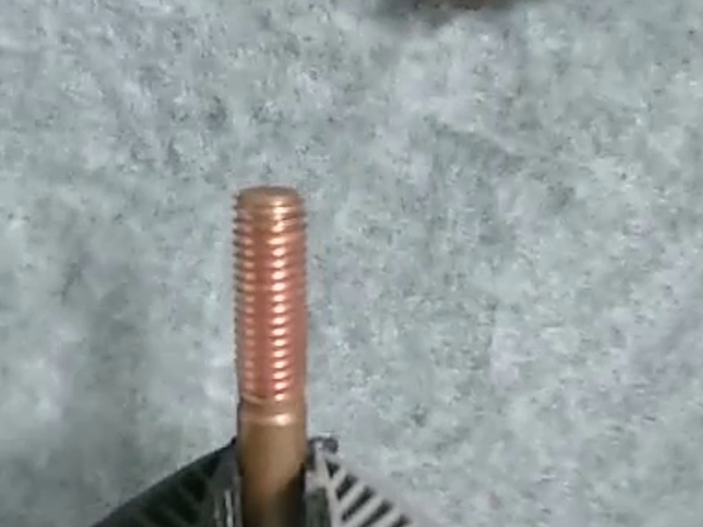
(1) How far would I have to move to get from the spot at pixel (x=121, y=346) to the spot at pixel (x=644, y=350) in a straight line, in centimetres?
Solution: 10.5 cm.
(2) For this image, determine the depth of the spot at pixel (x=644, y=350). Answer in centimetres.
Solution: 16.9 cm.
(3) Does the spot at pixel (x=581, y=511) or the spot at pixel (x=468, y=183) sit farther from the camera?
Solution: The spot at pixel (x=581, y=511).
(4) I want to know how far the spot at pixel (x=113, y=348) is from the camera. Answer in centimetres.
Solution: 16.7 cm.
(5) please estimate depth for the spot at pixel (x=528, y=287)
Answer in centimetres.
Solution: 16.4 cm.
